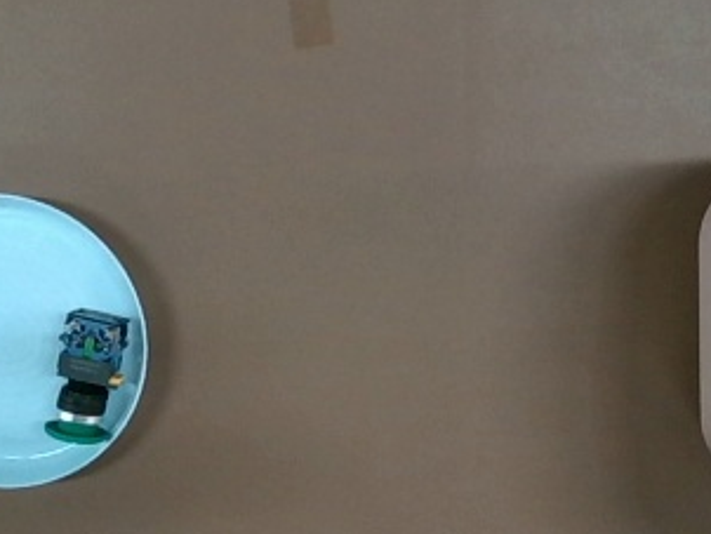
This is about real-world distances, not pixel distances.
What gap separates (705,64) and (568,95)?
0.273 ft

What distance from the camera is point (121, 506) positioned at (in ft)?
1.933

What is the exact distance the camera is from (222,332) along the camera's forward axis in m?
0.575

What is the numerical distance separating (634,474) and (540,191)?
19.1 centimetres

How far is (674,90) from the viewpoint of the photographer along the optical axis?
0.553 metres

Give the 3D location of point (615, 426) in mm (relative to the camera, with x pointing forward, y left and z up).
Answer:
(576, -165, -102)

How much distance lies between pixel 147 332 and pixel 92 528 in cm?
13.7

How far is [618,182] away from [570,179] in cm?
2.9

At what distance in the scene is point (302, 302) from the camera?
57.2cm

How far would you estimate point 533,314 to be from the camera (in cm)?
56.9

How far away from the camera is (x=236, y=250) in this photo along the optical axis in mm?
569

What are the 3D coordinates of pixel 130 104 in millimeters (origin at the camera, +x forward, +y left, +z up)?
(561, 138, 99)

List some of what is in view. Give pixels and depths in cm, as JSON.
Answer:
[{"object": "green-capped switch", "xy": [88, 375], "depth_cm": 54.7}]

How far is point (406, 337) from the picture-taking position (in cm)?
57.3

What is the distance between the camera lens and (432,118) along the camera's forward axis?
0.558 metres
